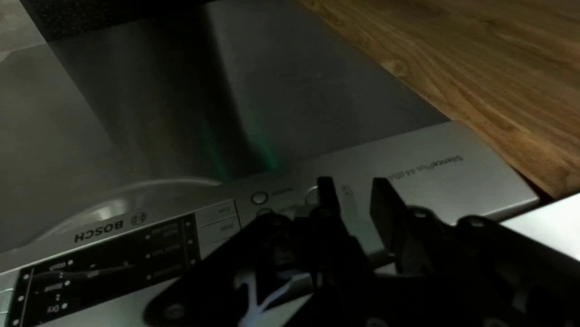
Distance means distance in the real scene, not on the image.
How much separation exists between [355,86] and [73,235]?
0.295m

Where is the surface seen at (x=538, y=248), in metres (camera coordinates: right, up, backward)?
(0.079, -0.027, -0.106)

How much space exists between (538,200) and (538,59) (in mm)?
235

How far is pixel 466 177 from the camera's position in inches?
9.61

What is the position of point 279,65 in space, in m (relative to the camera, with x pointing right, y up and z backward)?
(-0.016, 0.130, -0.433)

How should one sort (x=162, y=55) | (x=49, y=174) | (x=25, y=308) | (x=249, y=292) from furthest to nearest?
(x=162, y=55)
(x=49, y=174)
(x=25, y=308)
(x=249, y=292)

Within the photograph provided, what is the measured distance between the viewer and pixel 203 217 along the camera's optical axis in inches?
9.30

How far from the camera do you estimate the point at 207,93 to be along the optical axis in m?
0.403

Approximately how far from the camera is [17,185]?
1.031 ft

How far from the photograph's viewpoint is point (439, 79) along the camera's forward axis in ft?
1.253

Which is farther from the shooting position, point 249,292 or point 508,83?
point 508,83

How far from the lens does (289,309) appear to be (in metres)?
0.194

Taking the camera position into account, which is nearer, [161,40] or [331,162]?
[331,162]

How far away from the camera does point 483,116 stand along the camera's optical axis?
31.8 cm

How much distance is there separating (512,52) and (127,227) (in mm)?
454

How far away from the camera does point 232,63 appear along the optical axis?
461 mm

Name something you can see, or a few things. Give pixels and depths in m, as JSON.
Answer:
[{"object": "round emblem", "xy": [138, 218], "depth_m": 0.241}, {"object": "round buttons", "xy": [259, 197], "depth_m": 0.244}, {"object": "steel appliance", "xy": [217, 150], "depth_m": 0.315}]

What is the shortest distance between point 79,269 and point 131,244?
0.113 ft
